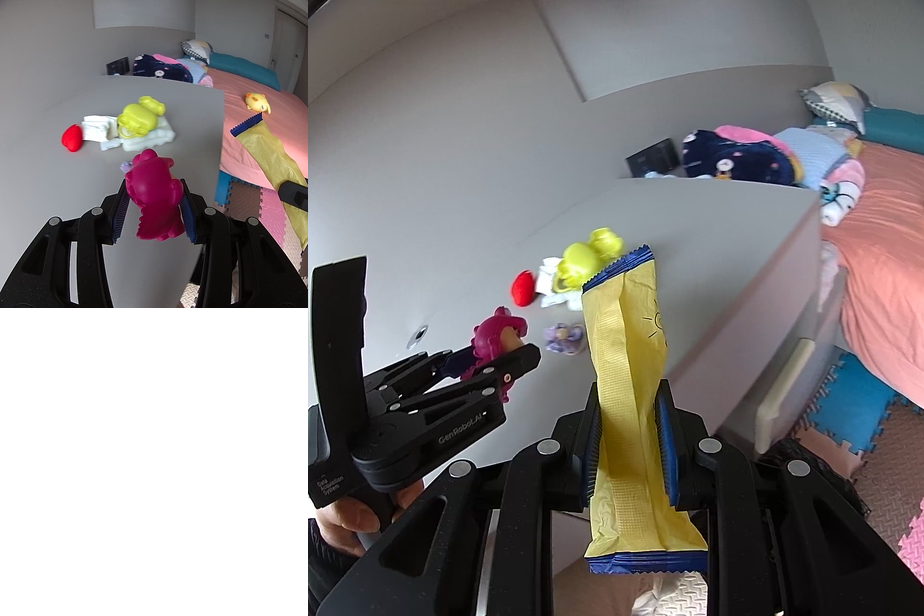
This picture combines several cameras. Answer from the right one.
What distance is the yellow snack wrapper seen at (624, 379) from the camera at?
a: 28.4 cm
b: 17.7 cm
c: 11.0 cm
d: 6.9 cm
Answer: c
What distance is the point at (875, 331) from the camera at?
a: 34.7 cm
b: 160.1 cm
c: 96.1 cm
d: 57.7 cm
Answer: d
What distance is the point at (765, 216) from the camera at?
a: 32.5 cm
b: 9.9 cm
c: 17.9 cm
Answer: a
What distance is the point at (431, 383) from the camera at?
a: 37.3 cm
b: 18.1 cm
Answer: b
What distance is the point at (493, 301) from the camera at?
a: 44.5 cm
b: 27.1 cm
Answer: a
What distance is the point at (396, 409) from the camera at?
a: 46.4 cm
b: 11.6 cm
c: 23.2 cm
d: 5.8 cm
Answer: b
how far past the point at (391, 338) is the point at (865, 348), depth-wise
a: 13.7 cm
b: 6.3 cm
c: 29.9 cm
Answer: a
